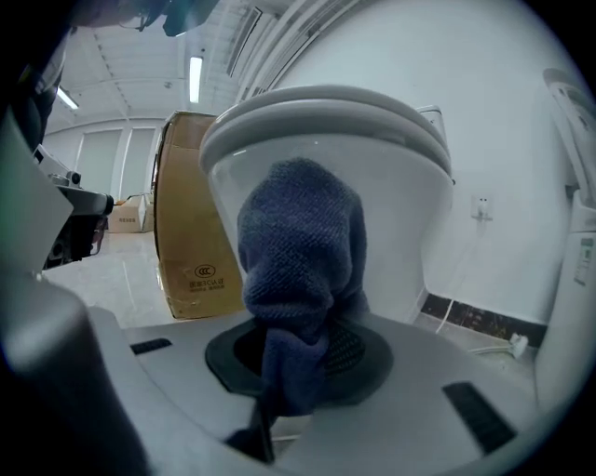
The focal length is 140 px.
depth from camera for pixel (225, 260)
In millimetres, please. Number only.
411
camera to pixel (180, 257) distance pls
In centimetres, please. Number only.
33
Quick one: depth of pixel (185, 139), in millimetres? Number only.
286
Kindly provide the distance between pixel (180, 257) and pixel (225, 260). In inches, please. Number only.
5
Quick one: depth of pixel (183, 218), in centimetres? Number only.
33
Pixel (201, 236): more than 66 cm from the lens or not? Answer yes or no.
No.
